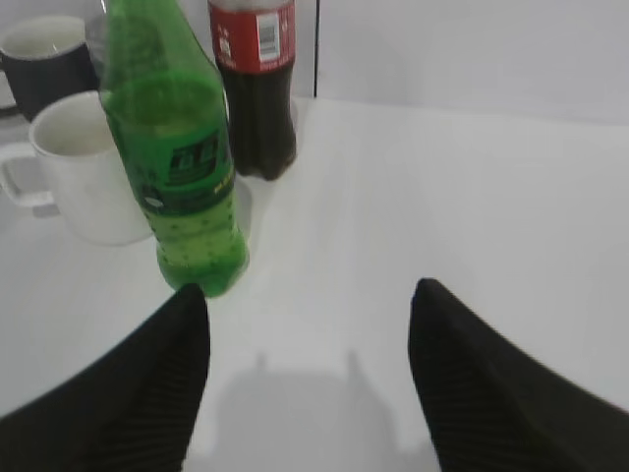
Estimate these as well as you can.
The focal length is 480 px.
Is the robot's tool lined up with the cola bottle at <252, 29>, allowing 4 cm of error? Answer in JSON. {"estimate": false}
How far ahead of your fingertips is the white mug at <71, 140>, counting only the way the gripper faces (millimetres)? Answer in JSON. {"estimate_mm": 260}
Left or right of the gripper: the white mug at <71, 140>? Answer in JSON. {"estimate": "left"}
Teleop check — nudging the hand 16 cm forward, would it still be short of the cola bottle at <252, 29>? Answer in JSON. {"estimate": true}
